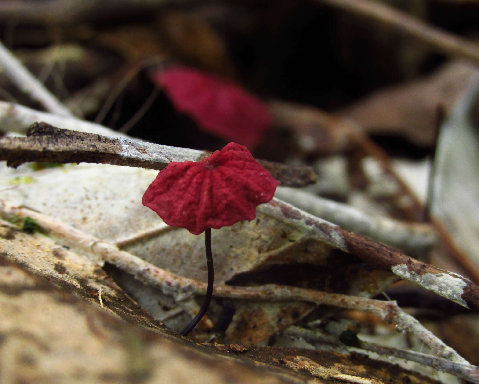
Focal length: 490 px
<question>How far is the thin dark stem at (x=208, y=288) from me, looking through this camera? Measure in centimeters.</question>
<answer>5.3 centimeters</answer>
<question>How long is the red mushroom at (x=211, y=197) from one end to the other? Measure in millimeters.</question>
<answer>19 millimeters</answer>
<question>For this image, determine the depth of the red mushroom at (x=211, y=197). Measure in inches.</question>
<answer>1.9 inches</answer>
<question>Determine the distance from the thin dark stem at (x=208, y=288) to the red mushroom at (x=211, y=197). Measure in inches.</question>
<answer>0.4 inches</answer>
